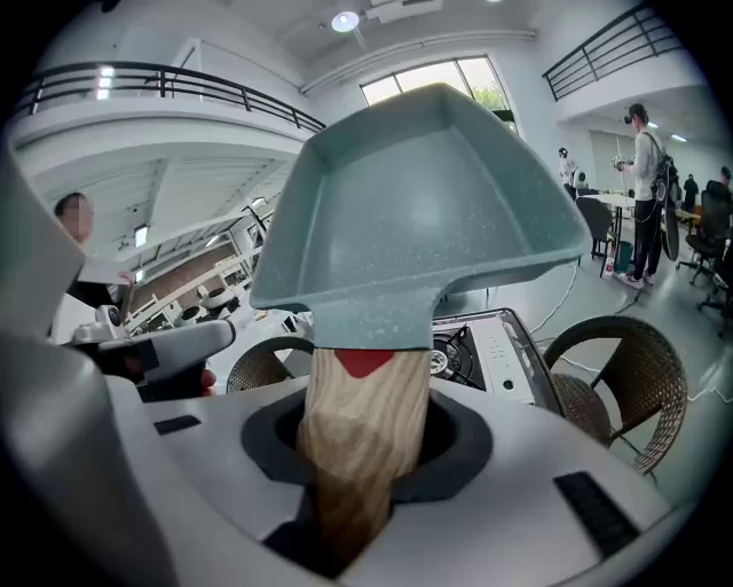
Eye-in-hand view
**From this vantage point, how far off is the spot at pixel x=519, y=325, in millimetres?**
It's roughly 453 mm from the lens.

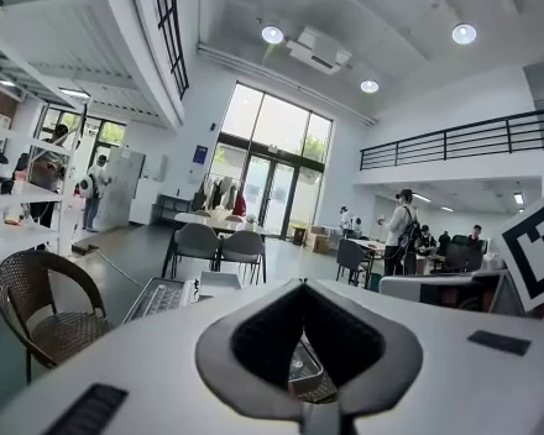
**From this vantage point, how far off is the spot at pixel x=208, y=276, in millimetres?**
It's roughly 797 mm from the lens.

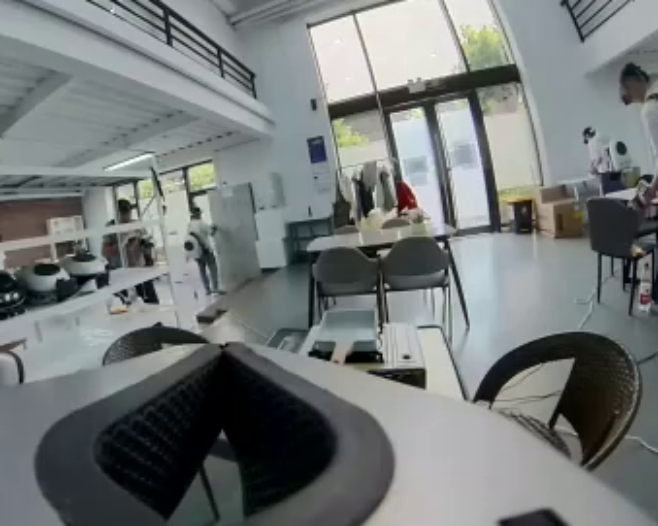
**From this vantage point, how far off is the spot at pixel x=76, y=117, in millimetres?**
It's roughly 2312 mm from the lens.

